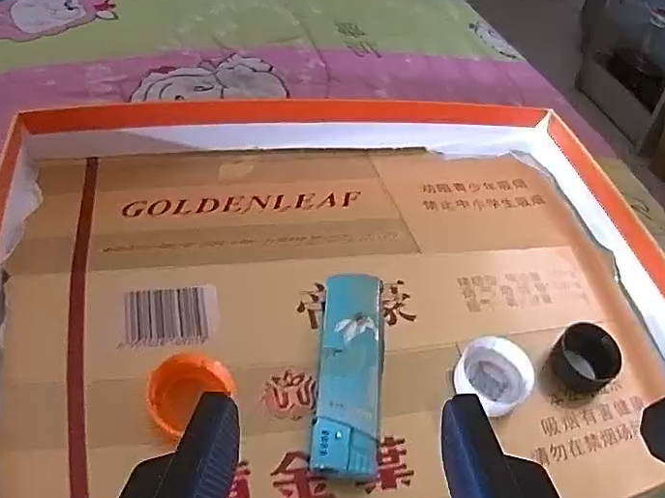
**Question:** To put a marker next to the white cap @ (493, 372) on the side nearest the orange cap @ (181, 390), should it go on the left or right of the white cap @ (493, 372) in the photo?
A) left B) right
**Answer:** A

**Question:** Is the orange cap @ (181, 390) closer to the image's left edge than to its right edge?
A) no B) yes
**Answer:** B

